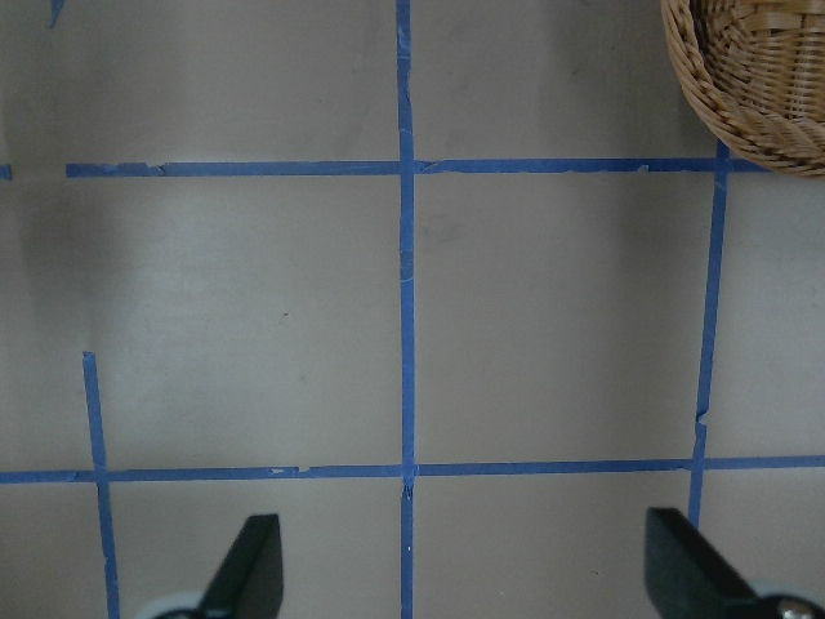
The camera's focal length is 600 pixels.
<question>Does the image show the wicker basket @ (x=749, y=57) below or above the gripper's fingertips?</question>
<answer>above</answer>
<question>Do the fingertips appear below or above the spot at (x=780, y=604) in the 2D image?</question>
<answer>above</answer>
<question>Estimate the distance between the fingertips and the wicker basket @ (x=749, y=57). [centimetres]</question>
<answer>42</answer>
